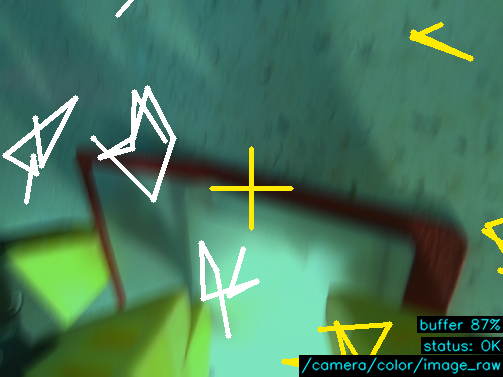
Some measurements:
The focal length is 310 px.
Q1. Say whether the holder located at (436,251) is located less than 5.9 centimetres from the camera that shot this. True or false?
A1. false

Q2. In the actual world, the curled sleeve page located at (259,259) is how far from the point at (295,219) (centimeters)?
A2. 2.1 centimetres

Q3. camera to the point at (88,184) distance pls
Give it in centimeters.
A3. 15.2 centimetres

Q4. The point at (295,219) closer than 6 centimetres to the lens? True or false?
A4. false

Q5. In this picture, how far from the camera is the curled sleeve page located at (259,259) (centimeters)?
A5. 10.8 centimetres

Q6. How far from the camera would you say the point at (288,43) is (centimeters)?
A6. 8.8 centimetres

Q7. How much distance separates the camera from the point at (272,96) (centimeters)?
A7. 9.7 centimetres

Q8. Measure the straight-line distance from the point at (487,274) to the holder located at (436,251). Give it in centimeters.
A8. 1.3 centimetres

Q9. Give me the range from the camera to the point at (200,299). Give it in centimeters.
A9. 13.2 centimetres

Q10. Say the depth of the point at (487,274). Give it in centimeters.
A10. 7.7 centimetres

